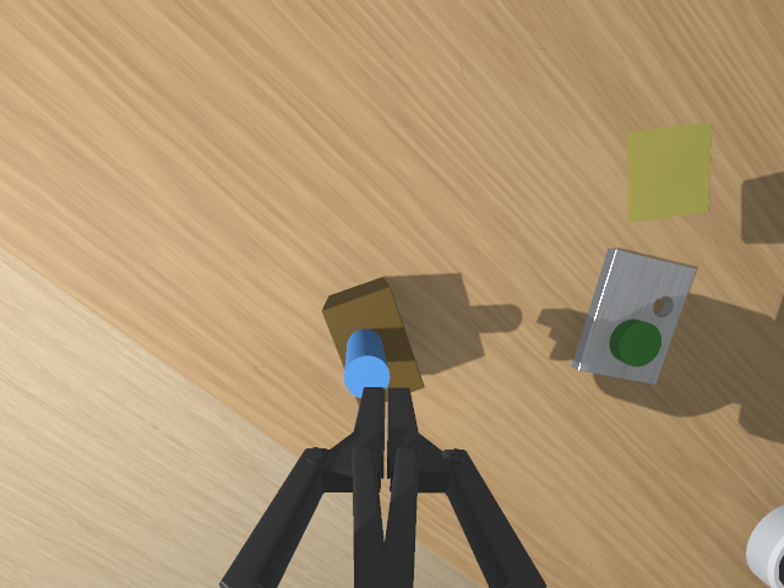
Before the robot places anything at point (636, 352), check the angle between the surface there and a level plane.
0 deg
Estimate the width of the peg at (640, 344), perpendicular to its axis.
3.5 centimetres
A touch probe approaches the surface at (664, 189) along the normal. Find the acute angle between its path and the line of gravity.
0 deg
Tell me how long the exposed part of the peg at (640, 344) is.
1.0 centimetres
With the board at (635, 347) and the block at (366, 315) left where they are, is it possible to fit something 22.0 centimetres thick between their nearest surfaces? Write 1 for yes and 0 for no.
0
